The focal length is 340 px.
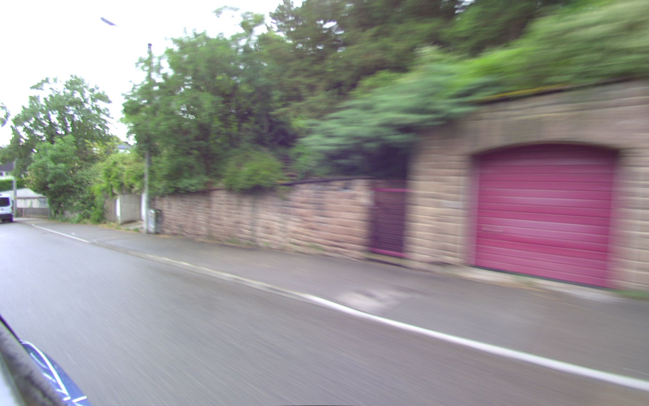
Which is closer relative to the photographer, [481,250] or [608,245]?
[608,245]

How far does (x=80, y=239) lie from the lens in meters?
14.5

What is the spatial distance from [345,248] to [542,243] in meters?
3.86

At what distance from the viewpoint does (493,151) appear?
246 inches

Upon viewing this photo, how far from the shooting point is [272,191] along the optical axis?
9.77 meters

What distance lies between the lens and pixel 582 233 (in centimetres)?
542

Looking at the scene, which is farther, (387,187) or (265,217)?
(265,217)

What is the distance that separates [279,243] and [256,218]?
1260 millimetres

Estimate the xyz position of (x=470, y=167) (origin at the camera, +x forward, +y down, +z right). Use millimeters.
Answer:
(6440, -631, 2883)

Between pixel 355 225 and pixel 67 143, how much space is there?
28.3 metres

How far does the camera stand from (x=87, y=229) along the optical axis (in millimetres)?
19173

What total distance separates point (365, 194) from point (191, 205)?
27.5ft

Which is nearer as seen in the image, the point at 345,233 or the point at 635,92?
the point at 635,92

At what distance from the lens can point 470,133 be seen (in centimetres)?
610

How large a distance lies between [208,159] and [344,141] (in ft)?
24.2

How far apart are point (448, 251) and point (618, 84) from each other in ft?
11.5

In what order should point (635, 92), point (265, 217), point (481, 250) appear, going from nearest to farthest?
1. point (635, 92)
2. point (481, 250)
3. point (265, 217)

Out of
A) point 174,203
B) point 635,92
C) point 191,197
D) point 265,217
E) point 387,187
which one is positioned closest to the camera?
point 635,92

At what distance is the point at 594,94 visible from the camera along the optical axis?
493 cm

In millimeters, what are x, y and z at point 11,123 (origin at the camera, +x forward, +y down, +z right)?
(29969, -6710, -27382)

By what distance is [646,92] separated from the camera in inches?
181

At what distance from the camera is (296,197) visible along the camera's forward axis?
909 cm

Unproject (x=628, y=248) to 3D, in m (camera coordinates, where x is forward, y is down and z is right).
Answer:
(5.03, 0.67, 4.62)
